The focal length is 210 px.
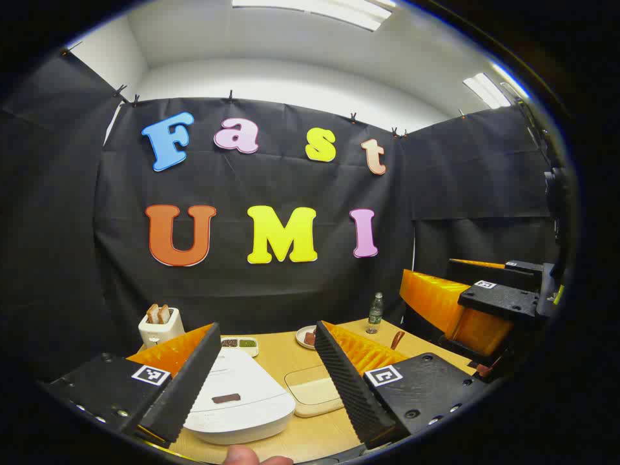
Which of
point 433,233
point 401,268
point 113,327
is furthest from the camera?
point 401,268

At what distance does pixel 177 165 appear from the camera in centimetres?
73.7

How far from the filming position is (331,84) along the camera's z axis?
1099 mm

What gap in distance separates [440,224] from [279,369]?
103.7 centimetres

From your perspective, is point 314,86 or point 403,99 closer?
point 314,86

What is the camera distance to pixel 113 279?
568 millimetres

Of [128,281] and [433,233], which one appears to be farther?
[433,233]

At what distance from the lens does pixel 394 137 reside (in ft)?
3.67

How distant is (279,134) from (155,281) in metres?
0.99

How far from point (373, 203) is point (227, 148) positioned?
79.8 cm

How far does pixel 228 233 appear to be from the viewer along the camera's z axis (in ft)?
2.76

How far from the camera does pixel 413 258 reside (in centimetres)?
110.3

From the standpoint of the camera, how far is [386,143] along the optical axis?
110.6cm

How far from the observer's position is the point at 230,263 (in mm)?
831

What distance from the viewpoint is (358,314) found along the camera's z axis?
41.12 inches

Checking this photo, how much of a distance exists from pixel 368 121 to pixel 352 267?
3.325 ft

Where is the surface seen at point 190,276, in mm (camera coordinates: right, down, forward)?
(-496, 215, 747)

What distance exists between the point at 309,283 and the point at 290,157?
0.70m

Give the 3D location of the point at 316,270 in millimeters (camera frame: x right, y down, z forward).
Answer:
(32, 204, 973)

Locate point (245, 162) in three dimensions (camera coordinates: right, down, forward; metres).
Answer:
(-0.290, -0.372, 0.872)

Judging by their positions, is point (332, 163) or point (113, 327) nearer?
point (113, 327)

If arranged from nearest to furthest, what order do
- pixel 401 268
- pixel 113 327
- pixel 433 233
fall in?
pixel 113 327 → pixel 433 233 → pixel 401 268

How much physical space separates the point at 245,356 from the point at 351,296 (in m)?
0.75
